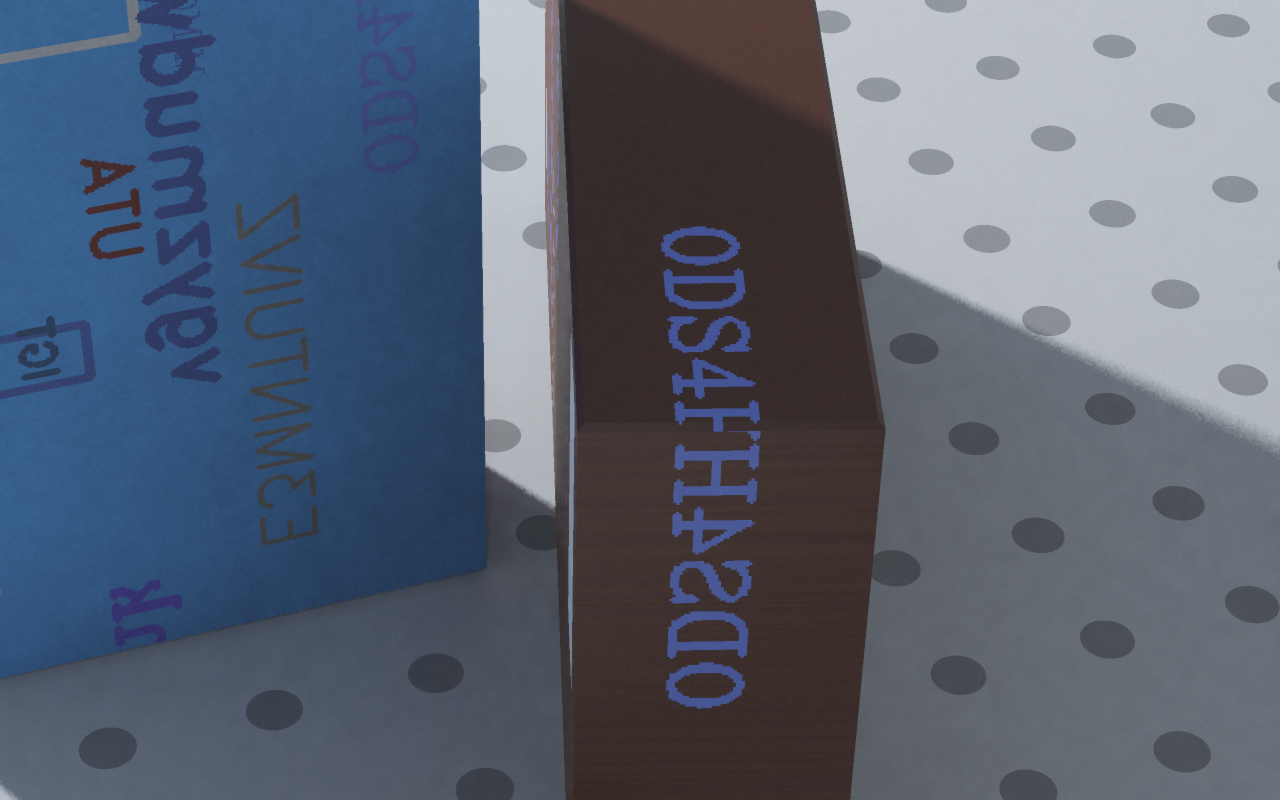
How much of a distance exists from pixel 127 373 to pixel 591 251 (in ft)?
0.270

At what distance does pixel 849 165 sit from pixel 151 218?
7.23 inches

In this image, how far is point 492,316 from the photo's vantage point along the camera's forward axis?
52.8 centimetres

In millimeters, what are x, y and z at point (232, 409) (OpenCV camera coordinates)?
(-59, 1, 440)

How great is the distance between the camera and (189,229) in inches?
16.46

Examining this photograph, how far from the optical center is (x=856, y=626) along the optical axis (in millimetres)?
379

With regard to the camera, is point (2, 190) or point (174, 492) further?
point (174, 492)

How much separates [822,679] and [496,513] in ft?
0.378

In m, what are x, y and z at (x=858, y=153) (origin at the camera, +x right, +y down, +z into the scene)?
(0.040, -0.046, 0.568)

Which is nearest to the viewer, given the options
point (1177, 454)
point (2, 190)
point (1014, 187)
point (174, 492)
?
point (2, 190)

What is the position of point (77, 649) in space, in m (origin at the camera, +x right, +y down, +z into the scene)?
(-0.084, 0.037, 0.459)

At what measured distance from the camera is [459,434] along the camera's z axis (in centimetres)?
45.8

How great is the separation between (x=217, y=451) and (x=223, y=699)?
3.9 centimetres

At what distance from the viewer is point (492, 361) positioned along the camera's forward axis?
518 mm

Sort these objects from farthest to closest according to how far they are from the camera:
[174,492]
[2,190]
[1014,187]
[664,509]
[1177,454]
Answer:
[1014,187]
[1177,454]
[174,492]
[2,190]
[664,509]

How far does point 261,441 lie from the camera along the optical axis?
446 millimetres

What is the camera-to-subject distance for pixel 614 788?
0.396 meters

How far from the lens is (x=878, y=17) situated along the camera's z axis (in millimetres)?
604

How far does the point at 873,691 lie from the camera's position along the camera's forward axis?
0.460 metres

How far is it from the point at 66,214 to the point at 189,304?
0.080ft

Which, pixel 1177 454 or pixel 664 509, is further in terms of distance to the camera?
pixel 1177 454

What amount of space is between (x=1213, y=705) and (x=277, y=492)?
143mm
